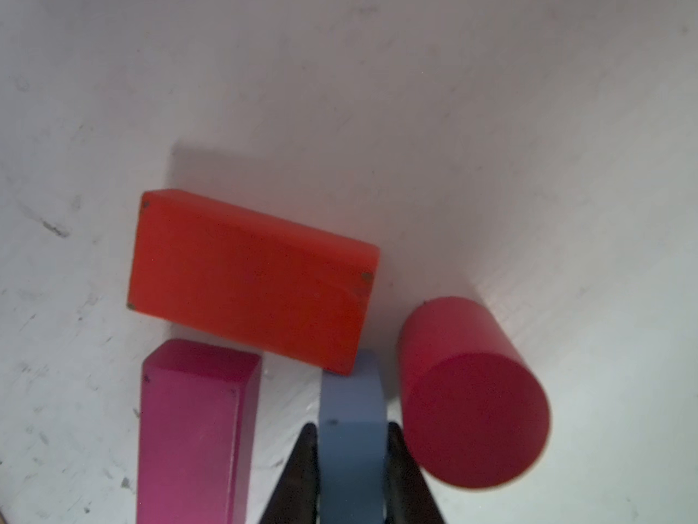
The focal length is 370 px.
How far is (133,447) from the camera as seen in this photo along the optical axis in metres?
0.123

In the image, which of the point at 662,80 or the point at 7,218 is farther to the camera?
the point at 7,218

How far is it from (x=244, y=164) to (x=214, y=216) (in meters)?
0.018

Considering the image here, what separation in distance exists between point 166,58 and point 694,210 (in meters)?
0.137

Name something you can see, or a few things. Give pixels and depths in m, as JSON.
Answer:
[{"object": "small blue block", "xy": [352, 406], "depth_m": 0.085}, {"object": "red cylinder", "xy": [469, 390], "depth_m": 0.076}, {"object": "magenta bar", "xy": [193, 447], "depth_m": 0.103}]

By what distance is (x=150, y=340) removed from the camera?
0.113m

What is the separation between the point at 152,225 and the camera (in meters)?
0.089

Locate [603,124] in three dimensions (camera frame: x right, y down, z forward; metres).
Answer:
(0.061, -0.031, 0.086)

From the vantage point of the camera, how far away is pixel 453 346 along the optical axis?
77mm

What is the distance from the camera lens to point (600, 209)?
3.57 inches

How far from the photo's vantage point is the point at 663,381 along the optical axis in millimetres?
100

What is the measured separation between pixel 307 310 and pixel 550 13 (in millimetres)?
87

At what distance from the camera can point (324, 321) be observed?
9.1cm

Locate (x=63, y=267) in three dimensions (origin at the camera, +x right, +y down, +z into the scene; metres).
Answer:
(-0.085, 0.001, 0.110)

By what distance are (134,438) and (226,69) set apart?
0.359 feet

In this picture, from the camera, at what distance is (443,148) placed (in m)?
0.091

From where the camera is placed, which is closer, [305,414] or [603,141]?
[603,141]

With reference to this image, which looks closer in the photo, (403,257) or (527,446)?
(527,446)
